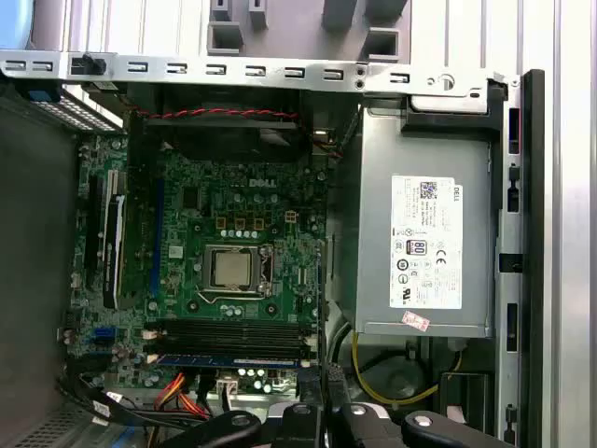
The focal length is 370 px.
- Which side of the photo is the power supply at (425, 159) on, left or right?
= right
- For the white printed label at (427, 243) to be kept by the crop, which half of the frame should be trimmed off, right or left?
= left
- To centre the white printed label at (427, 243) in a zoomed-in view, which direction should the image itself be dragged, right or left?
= left
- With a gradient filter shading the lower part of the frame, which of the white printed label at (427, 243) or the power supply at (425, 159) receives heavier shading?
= the white printed label
